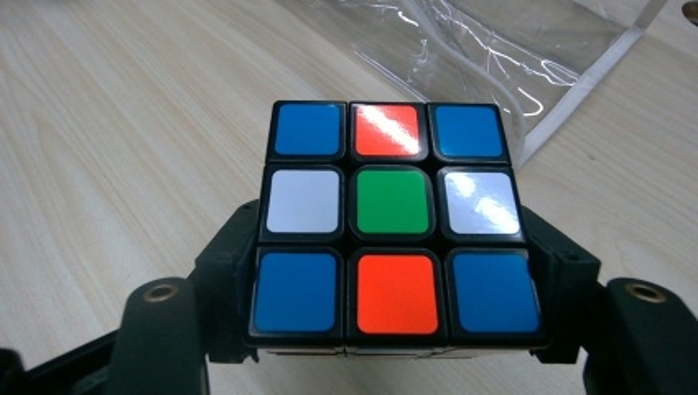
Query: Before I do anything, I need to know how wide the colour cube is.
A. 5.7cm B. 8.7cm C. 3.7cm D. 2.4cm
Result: A.
